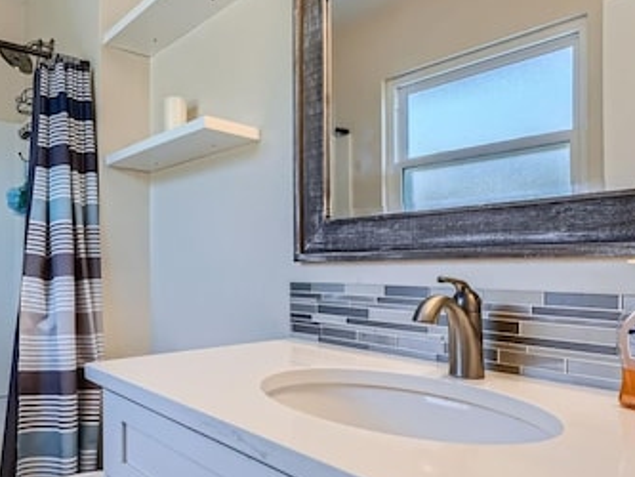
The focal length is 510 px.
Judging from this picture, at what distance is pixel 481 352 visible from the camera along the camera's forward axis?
91 centimetres

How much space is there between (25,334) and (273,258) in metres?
0.80

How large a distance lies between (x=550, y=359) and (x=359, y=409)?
315 mm

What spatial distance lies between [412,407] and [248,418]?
0.39 m

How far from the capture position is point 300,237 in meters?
1.25

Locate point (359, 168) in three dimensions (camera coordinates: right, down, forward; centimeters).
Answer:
(8, -15, 118)

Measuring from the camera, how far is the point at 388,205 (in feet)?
3.72

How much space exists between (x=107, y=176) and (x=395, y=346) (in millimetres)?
1115

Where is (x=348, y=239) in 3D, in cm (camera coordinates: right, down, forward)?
(6, 0, 116)

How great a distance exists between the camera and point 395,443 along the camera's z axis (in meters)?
0.57

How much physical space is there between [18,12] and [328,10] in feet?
6.18

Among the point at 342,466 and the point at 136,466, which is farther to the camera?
the point at 136,466

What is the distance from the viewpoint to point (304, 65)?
127cm

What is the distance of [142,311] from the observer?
1701mm

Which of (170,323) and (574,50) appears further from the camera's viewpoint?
(170,323)

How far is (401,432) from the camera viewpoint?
3.04 feet

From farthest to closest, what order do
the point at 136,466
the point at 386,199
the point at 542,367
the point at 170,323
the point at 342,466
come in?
the point at 170,323
the point at 386,199
the point at 542,367
the point at 136,466
the point at 342,466

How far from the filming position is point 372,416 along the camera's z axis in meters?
0.95

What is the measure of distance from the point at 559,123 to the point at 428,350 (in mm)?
449

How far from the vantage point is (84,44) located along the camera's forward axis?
175cm

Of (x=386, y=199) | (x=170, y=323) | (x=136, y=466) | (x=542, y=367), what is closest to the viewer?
(x=136, y=466)

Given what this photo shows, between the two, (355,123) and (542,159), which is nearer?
(542,159)

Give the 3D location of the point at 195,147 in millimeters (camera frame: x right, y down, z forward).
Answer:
(-362, -264, 1455)
